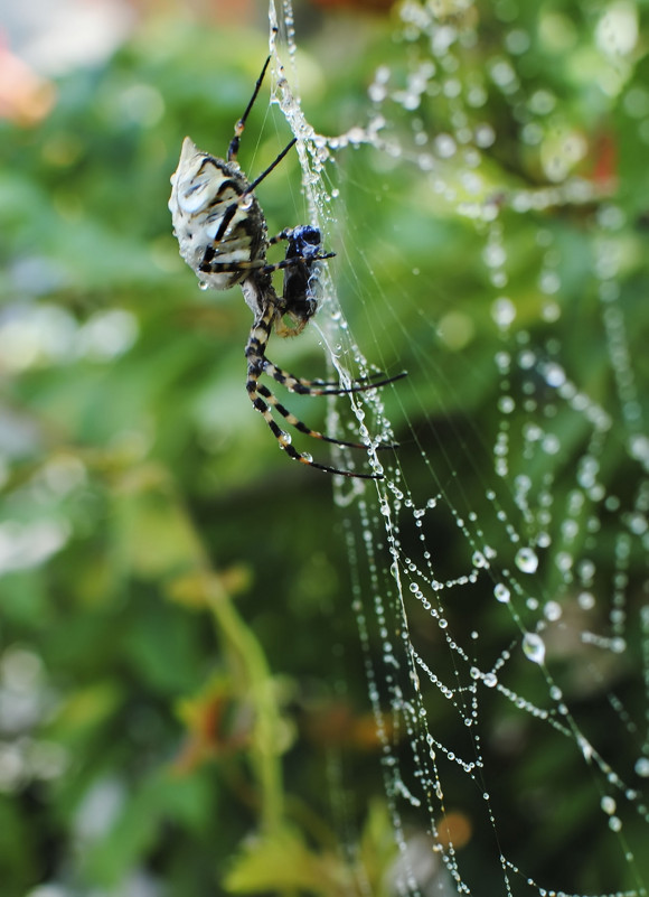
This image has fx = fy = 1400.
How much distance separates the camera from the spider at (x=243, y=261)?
The camera is 14.4 centimetres from the spider at (x=243, y=261).

